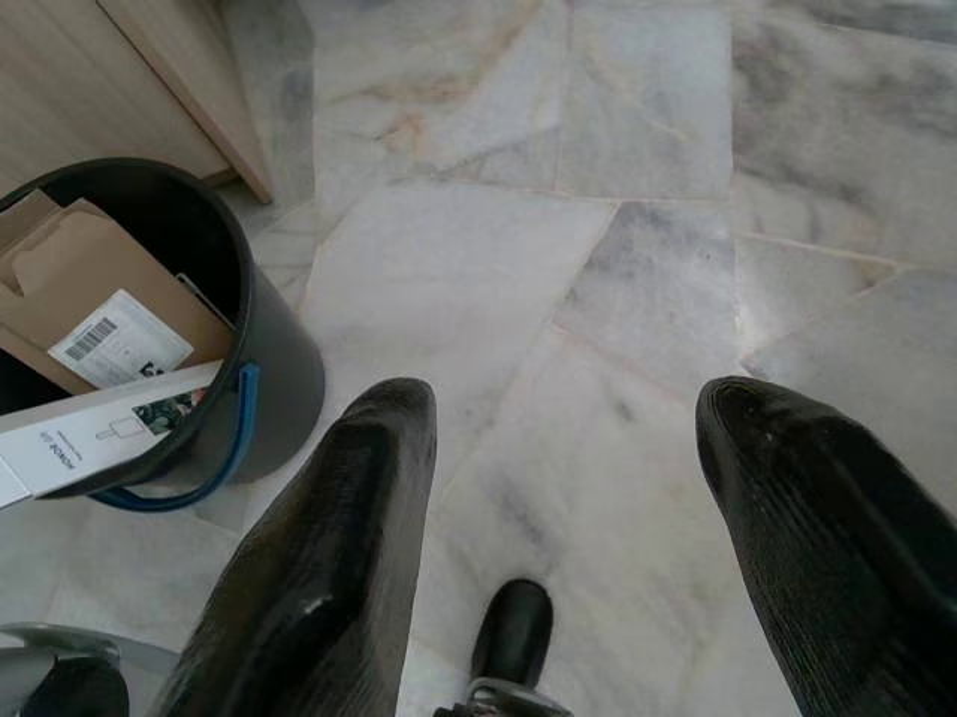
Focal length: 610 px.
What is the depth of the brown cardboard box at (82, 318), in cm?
53.4
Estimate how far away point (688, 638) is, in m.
0.62
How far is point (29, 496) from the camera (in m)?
0.41
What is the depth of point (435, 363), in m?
0.71
